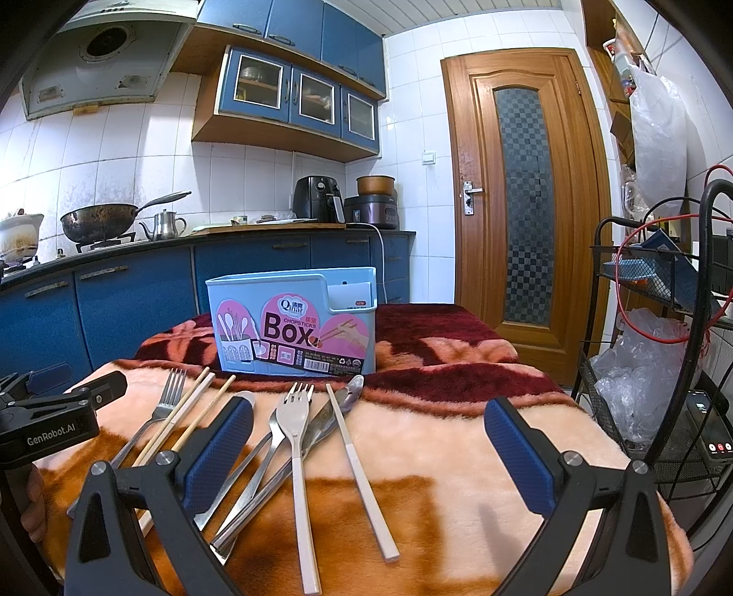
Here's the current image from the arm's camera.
Q1. The wooden door seen at (522, 206) to the beige fork seen at (297, 439), how far?
A1. 56.4 inches

Q2. Determine whether point (510, 533) is positioned farther from the camera than the wooden door seen at (522, 206). Return a boolean.
A2. false

Q3. what is distance between point (205, 148) and the beige chopstick seen at (361, 479)
A3. 59.3 inches

